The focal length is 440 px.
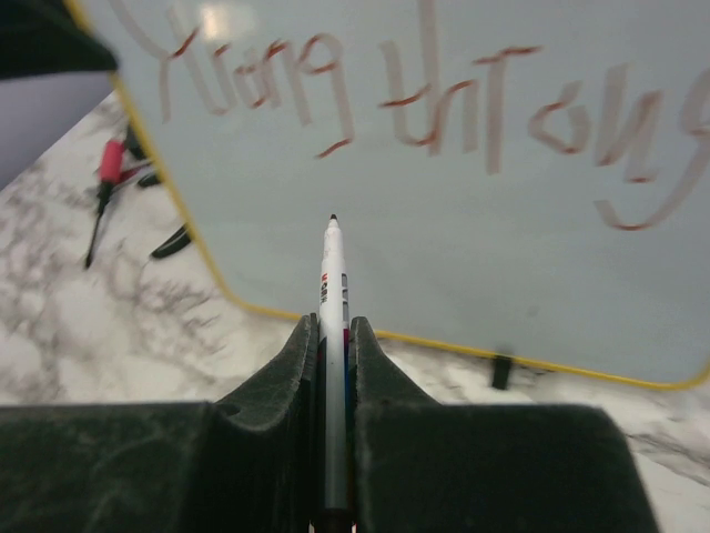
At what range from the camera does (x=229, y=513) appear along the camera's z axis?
45 millimetres

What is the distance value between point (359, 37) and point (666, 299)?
191 millimetres

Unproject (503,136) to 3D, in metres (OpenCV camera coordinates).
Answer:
(0.063, -0.058, 0.189)

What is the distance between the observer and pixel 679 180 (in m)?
0.173

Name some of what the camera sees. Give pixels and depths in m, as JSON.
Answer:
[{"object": "slim white marker", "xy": [332, 267], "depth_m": 0.162}]

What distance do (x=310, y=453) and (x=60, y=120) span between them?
73.2cm

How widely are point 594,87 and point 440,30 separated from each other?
0.062 meters

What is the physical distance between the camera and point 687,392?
286 mm

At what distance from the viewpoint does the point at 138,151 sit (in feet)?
1.709

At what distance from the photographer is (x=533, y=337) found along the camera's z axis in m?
0.275

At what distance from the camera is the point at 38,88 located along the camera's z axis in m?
0.588

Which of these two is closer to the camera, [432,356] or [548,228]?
[548,228]

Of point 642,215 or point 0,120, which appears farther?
point 0,120

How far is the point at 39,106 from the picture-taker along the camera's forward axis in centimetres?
60.0

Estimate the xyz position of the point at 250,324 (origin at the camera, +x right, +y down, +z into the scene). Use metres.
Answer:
(-0.097, 0.049, 0.388)

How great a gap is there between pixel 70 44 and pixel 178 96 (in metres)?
0.058

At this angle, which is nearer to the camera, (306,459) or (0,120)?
(306,459)

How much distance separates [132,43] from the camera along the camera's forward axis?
22.5 cm
